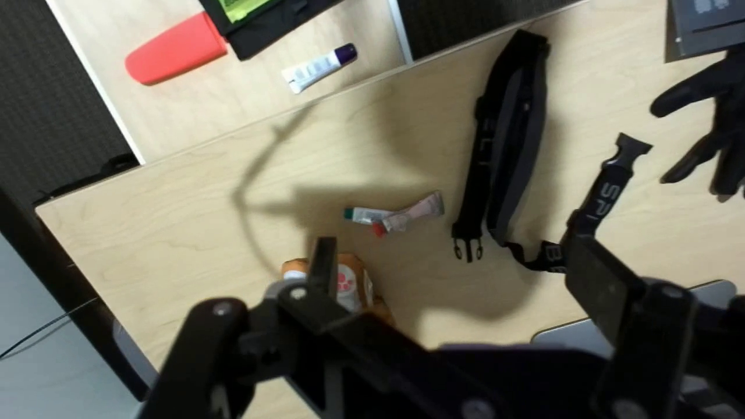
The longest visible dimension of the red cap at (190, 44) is 107mm.
